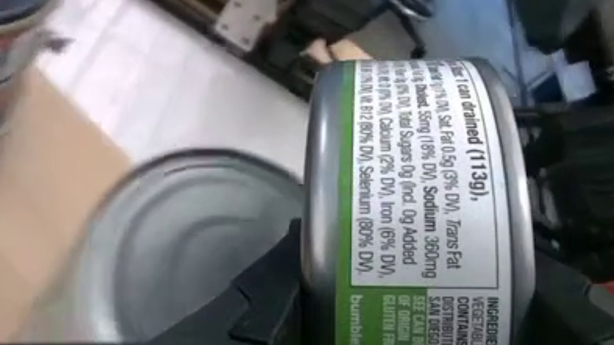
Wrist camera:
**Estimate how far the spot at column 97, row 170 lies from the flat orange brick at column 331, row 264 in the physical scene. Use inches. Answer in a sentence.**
This photo doesn't show any flat orange brick.

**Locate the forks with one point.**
I can't tell, because I don't see any forks.

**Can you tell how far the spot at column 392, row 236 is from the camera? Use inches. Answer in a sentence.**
From the viewpoint of this photo, the spot at column 392, row 236 is 3.0 inches away.

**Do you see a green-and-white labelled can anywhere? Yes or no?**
yes

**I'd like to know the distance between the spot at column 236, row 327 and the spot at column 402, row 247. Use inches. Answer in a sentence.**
From the spot at column 236, row 327 to the spot at column 402, row 247 it is 1.1 inches.

